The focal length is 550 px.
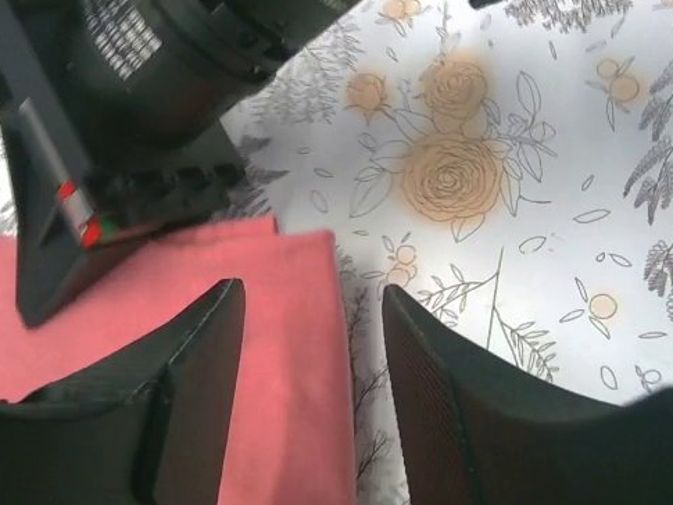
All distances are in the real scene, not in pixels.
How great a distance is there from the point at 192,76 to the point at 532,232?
0.142 meters

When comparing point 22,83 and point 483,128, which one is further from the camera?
point 483,128

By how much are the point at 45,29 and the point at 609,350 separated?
0.218 meters

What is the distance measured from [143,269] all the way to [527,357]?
15.7cm

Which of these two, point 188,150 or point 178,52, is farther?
point 188,150

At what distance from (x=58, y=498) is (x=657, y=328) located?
20.5 centimetres

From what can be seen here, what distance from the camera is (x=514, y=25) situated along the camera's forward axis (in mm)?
238

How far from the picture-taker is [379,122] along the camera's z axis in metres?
0.244

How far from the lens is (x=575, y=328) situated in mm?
206

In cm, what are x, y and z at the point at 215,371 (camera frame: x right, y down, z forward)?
(-2.5, 2.4, 11.2)

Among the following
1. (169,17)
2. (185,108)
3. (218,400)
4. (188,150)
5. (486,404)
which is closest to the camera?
(486,404)

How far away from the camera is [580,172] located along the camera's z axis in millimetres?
218

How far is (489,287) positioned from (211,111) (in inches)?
4.91

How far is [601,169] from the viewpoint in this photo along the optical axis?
21.6 cm

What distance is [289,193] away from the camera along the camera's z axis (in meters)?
0.247

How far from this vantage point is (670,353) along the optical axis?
19.7 cm

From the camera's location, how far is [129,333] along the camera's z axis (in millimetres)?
228

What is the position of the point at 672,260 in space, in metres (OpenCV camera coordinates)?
(0.123, 0.003, 0.203)

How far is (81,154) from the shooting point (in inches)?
6.03

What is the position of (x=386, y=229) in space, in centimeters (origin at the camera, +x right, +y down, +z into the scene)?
(2.1, -1.0, 23.2)

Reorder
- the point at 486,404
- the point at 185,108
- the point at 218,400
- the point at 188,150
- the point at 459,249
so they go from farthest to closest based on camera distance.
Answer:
1. the point at 459,249
2. the point at 188,150
3. the point at 185,108
4. the point at 218,400
5. the point at 486,404

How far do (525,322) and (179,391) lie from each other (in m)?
0.159
